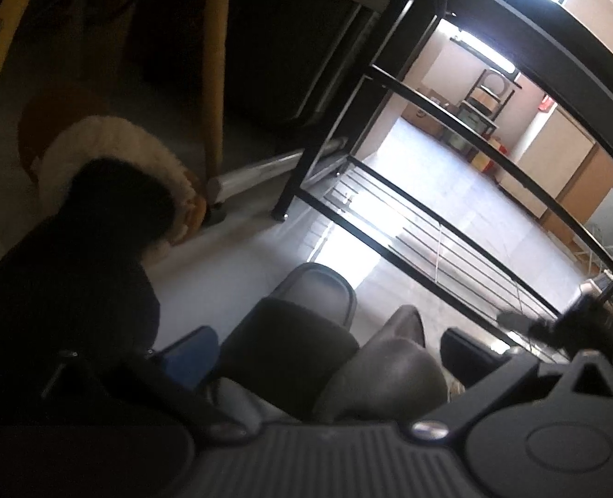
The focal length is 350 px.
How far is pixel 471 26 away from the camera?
0.479m

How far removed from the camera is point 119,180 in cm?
25.9

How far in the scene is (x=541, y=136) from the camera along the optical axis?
80.70 inches

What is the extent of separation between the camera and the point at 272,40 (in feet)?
1.759

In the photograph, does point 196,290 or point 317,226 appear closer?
point 196,290

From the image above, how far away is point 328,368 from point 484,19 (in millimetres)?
546

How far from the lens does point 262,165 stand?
428 millimetres

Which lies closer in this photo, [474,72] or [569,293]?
[569,293]

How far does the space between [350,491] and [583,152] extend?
9.562ft

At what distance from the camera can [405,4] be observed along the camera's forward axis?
327mm

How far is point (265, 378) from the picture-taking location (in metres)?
0.239

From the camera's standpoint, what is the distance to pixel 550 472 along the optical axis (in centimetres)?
3.7

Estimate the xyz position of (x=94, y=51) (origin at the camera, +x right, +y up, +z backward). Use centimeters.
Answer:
(-44.0, 39.5, -51.0)

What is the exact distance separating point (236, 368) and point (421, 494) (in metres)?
0.219

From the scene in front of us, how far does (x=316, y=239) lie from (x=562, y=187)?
256.4cm

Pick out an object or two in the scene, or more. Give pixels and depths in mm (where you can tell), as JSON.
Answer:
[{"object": "fur-lined boot", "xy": [111, 155], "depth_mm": 248}, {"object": "grey-brown shoe", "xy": [389, 372]}, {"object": "wooden pole", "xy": [214, 71], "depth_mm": 364}, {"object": "black slide sandal", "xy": [292, 327], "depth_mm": 269}, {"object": "black metal shoe rack", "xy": [417, 210]}]

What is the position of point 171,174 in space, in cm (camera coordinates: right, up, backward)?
(-13.4, 7.2, -31.3)

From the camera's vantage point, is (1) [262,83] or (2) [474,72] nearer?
(1) [262,83]
